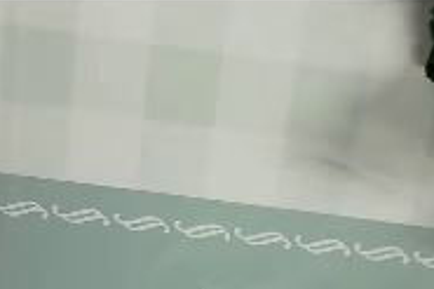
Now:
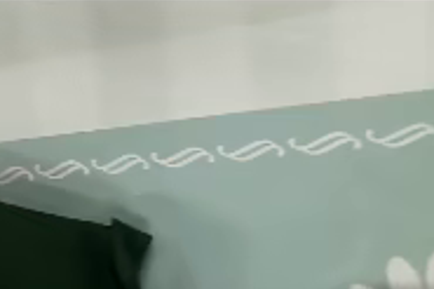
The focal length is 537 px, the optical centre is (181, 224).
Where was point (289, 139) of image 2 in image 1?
[296, 236]
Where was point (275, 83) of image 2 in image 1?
[296, 190]
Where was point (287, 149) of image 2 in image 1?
[293, 244]
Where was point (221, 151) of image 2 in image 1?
[238, 233]
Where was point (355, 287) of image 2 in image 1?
out of view
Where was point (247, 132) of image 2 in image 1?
[263, 223]
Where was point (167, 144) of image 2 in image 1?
[192, 217]
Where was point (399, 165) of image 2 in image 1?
[372, 274]
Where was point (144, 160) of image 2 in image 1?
[166, 226]
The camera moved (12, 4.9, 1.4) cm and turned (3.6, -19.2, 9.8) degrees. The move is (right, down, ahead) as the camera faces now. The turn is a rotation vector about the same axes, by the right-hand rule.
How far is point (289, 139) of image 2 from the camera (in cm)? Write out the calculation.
In image 1: (296, 236)
Lens distortion: small
Without the rotation = (296, 236) rotated by (-3.6, 19.2, -9.8) degrees = (511, 234)
Parallax in x = 511 - 289 = 222 px
Pixels from centre = 511 - 181 = 330 px
Depth = (focal length * move right - pixels from centre * move ahead) / parallax = (537 * 12 - 330 * 1.4) / 222 = (6444 - 462) / 222 = 5982 / 222 = 26.9 cm
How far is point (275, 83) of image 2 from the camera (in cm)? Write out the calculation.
In image 1: (296, 190)
Lens distortion: small
Without the rotation = (296, 190) rotated by (-3.6, 19.2, -9.8) degrees = (500, 183)
Parallax in x = 500 - 275 = 225 px
Pixels from centre = 500 - 181 = 319 px
Depth = (focal length * move right - pixels from centre * move ahead) / parallax = (537 * 12 - 319 * 1.4) / 225 = (6444 - 446.6) / 225 = 5997.4 / 225 = 26.7 cm
